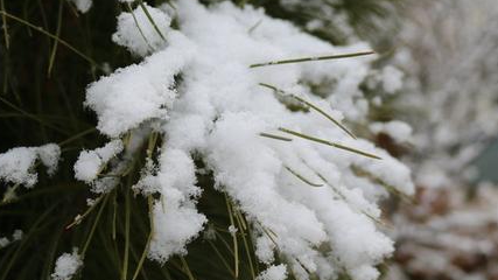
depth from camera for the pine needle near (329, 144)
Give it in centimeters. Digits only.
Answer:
47.9
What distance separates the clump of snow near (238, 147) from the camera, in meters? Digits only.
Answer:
0.470
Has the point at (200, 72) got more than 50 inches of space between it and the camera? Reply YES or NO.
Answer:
NO
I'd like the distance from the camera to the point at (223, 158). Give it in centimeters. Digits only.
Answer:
47.6
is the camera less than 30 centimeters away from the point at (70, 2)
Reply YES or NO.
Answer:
NO
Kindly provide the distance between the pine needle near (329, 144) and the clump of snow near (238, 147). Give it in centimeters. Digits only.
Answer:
3.8
